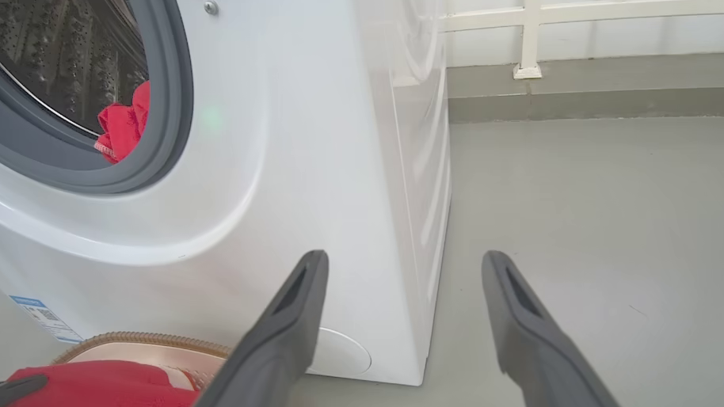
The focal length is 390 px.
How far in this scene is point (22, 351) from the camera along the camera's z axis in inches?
25.78

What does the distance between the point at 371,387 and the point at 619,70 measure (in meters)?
1.02

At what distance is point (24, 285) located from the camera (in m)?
0.52

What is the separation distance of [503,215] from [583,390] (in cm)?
69.3

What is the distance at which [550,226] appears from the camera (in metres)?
0.67

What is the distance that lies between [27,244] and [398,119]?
44.7 centimetres

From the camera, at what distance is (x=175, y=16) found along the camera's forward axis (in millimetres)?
270

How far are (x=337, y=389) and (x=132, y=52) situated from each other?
644 mm

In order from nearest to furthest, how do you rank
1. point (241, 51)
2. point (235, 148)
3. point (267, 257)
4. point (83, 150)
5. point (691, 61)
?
point (241, 51) < point (235, 148) < point (267, 257) < point (83, 150) < point (691, 61)

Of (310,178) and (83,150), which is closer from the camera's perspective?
(310,178)

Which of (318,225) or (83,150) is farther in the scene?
(83,150)

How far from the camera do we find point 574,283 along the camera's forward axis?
55.8 cm

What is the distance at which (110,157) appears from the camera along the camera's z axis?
390 millimetres

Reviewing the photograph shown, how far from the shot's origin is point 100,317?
524 mm

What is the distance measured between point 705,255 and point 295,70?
66.4 centimetres

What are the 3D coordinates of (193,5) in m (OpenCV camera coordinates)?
(-0.106, -0.125, 0.260)

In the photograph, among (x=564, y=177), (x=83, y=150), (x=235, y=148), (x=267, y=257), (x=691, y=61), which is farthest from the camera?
(x=691, y=61)

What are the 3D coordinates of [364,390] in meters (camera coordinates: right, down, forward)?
(0.002, 0.242, 0.487)

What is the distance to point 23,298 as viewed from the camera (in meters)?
0.55

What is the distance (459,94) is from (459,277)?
59.8 cm

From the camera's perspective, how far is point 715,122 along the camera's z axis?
83.3 cm

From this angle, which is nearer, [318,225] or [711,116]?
[318,225]

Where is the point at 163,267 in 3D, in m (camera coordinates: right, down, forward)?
(-0.205, 0.066, 0.413)
